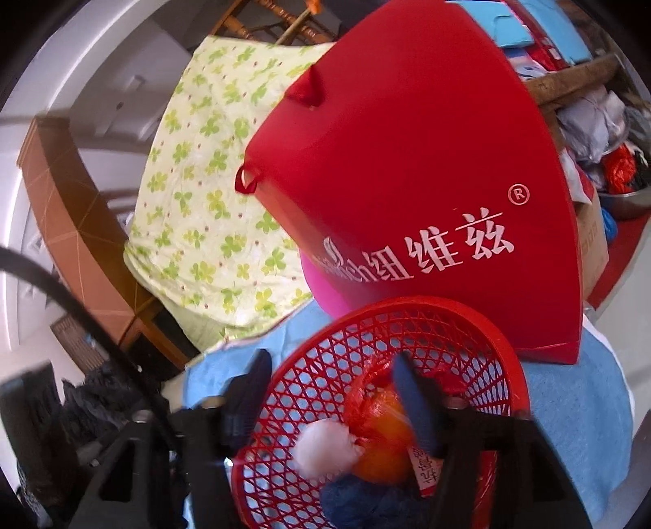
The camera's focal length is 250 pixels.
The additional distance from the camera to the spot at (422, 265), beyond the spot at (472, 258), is 2.9 cm.
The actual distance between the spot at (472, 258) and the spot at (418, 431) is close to 12.4 cm.
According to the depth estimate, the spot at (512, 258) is 13.4 cm from the camera.
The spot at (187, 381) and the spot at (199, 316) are 41.4 cm apart.
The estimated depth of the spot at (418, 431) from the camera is 7.7 cm.
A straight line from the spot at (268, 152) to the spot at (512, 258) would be 19.3 cm long.
